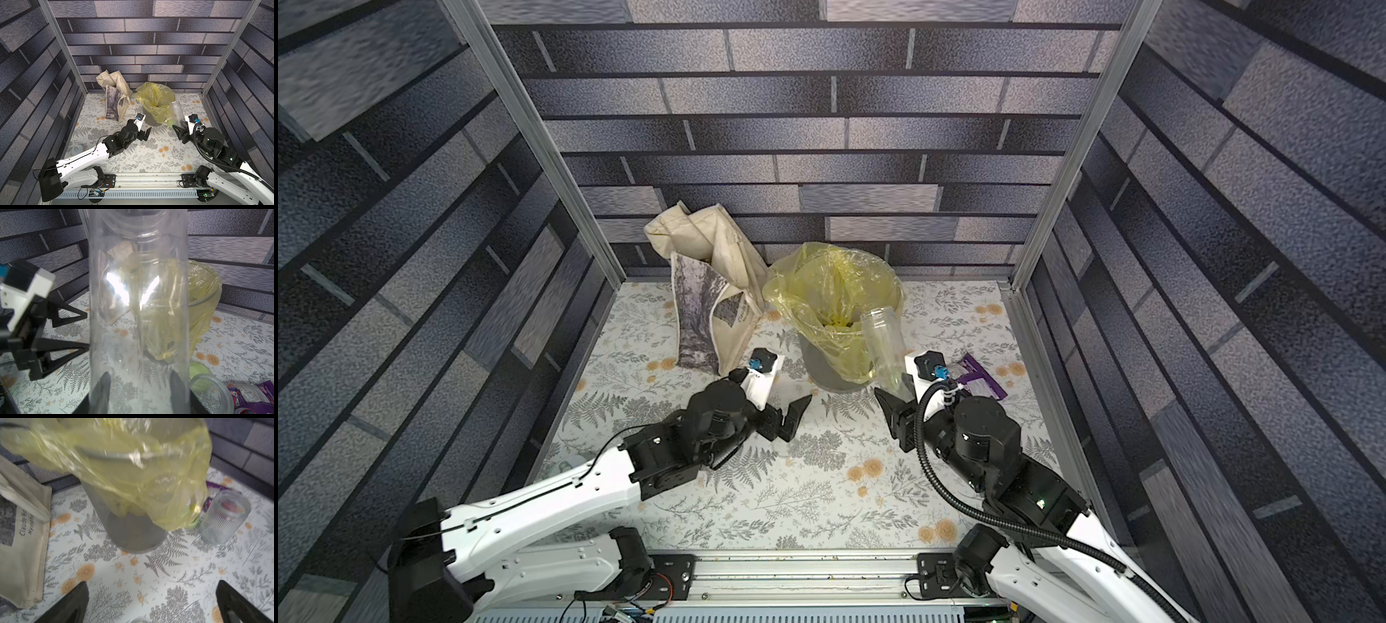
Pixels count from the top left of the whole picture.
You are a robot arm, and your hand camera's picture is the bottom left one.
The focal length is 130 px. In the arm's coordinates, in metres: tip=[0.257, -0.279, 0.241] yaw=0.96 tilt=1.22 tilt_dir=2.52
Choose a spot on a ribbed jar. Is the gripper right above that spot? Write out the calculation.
Ribbed jar: pixel (224, 517)
Where the gripper would land: (147, 622)
Gap right in the image ≈ 0.165 m
Gap up in the image ≈ 0.158 m
Image right, in the arm's axes = (cos(yaw), sin(yaw)) = (cos(0.96), sin(0.96)) = (0.574, 0.819)
Image up, in the arm's axes = (-sin(yaw), cos(yaw)) = (-0.819, 0.574)
Move = gap right × image right + gap up × image up = 0.165 × (0.574, 0.819) + 0.158 × (-0.819, 0.574) = (-0.035, 0.226) m
Goal = tip + move = (0.257, -0.279) + (-0.035, 0.226) = (0.222, -0.053) m
Length of the move = √((-0.035)² + 0.226²) = 0.229 m
Lined up (within 0.02 m)? 0.229 ≥ 0.02, so no
